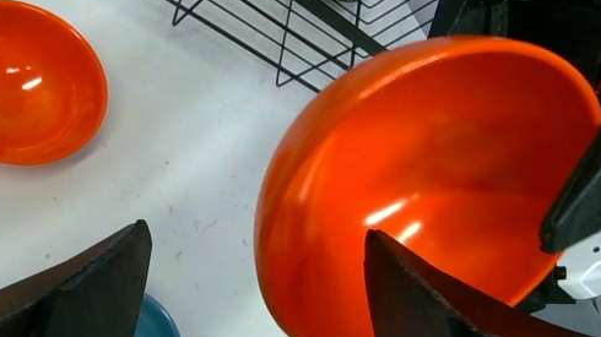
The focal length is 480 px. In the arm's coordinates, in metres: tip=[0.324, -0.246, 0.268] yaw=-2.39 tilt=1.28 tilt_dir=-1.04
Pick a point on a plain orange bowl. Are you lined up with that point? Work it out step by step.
Plain orange bowl: pixel (11, 82)
Where the gripper would land if lowered straight down: (256, 237)
Error right in the picture ≈ -0.061 m
Error up in the picture ≈ 0.137 m
Picture right, in the arm's axes = (cos(yaw), sin(yaw)) = (cos(-2.39), sin(-2.39)) = (-0.731, -0.683)
Picture up, in the arm's axes = (-sin(yaw), cos(yaw)) = (0.683, -0.731)
Move = error right × picture right + error up × picture up = -0.061 × (-0.731, -0.683) + 0.137 × (0.683, -0.731) = (0.138, -0.058) m
Target = tip + move = (0.324, -0.246) + (0.138, -0.058) = (0.462, -0.304) m
Length of the move = √(0.138² + (-0.058)²) = 0.150 m
Lined up (within 0.02 m)? 0.150 ≥ 0.02, so no
